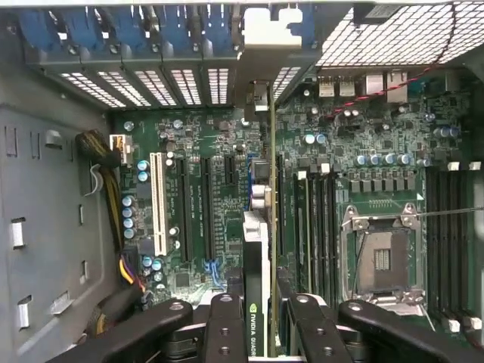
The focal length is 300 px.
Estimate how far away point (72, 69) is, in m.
0.156
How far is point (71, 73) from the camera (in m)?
0.162
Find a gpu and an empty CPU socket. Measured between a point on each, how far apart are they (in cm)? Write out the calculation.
Gpu: pixel (257, 257), depth ≈ 13.5 cm
Empty CPU socket: pixel (383, 262), depth ≈ 27.3 cm
Difference in the image plane ≈ 12.9 cm
Depth difference = 27.3 - 13.5 = 13.8 cm
Distance = √(difference in the image plane² + depth difference²) = √(12.9² + 13.8²) = 18.9 cm
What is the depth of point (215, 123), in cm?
26.2
